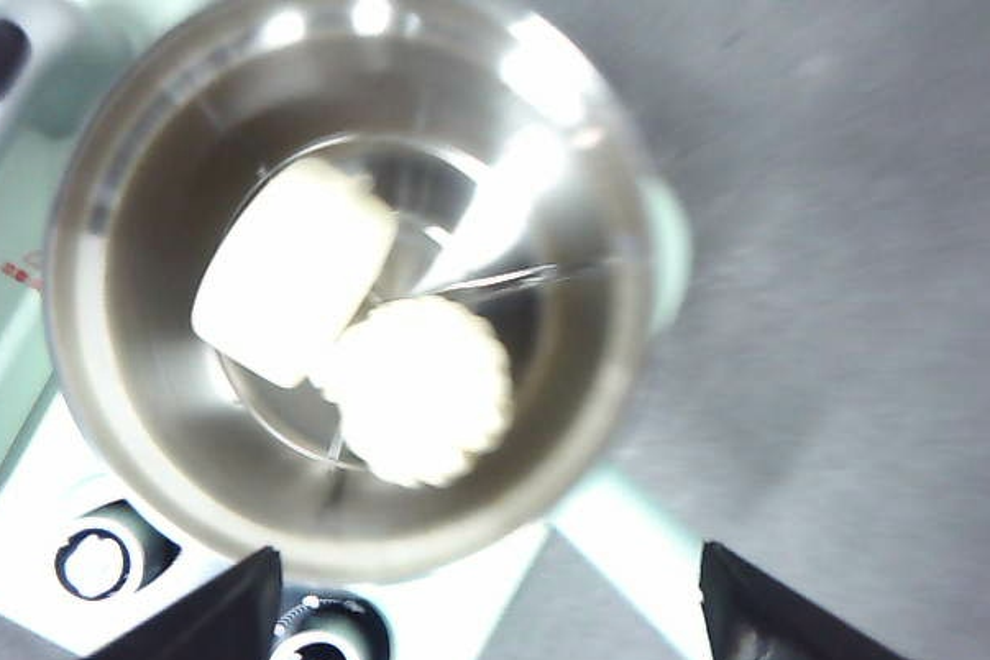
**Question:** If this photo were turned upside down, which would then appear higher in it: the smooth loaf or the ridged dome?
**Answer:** The ridged dome

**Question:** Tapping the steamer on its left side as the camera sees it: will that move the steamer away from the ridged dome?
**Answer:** No

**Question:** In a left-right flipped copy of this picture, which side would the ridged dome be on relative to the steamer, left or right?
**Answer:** Left

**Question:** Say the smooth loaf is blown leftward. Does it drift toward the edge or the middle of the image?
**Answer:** The edge

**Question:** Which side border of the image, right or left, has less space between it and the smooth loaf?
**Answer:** Left

